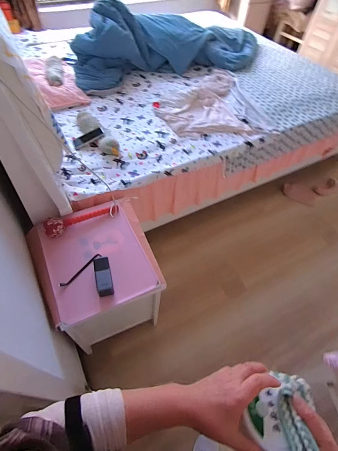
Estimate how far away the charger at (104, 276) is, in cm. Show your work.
Edges: (99, 256), (106, 296)
Real span ~ 14.1 cm
Span in the image = sqrt((106 - 99)**2 + (296 - 256)**2) = 41 px
Focal length ~ 260 px
Depth = focal length * real span / span in the image = 260 * 14.1 / 41 = 89.4 cm
